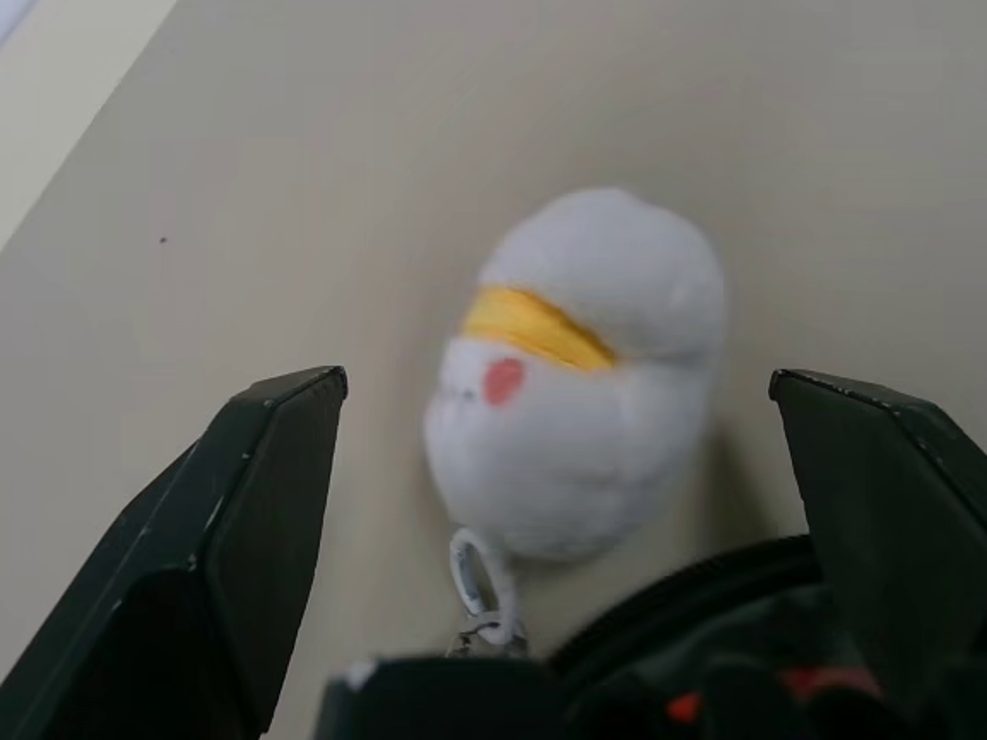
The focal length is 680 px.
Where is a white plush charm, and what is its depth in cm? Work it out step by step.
Location: (567, 414)
Edge pixels: (462, 327), (701, 431)
Span in the image = sqrt((701 - 462)^2 + (431 - 327)^2) = 261 px
Real span ≈ 4.6 cm
Depth = focal length * real span / span in the image = 680 * 4.6 / 261 = 12.0 cm
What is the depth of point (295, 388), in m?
0.083
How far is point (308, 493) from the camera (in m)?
0.083
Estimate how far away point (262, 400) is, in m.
0.077
